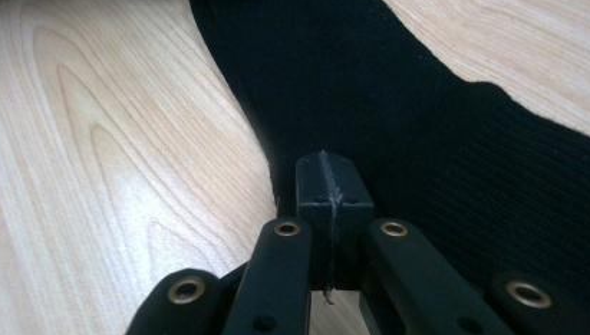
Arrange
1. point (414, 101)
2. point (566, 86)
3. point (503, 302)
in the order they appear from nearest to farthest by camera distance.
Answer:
point (503, 302)
point (414, 101)
point (566, 86)

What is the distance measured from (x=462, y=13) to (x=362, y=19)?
5.4 centimetres

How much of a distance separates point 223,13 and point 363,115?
102mm

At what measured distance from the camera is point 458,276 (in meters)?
0.057

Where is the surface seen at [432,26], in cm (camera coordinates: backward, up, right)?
(-14.7, 6.7, 6.5)

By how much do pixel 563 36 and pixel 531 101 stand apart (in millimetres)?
41

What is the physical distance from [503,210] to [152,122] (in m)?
0.134

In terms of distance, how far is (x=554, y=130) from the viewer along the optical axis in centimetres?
9.0

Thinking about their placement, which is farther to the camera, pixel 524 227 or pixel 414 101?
pixel 414 101

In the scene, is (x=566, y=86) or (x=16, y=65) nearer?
(x=566, y=86)

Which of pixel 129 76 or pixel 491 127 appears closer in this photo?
pixel 491 127

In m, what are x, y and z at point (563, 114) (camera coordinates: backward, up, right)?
(-0.122, 0.021, 0.104)

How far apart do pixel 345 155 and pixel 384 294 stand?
0.044m

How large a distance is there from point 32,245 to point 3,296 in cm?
1.8

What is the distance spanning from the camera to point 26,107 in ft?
0.486

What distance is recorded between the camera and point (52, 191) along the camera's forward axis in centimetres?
12.6

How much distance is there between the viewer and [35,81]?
155 mm

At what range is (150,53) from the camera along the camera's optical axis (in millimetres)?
157

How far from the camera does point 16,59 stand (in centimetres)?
16.4

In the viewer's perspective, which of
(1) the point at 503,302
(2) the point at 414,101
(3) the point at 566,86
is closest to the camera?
(1) the point at 503,302

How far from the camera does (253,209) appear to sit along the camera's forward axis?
0.115m

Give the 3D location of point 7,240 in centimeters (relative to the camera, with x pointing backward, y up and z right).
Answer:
(-11.9, -2.8, -11.1)

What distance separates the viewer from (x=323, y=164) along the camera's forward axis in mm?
93
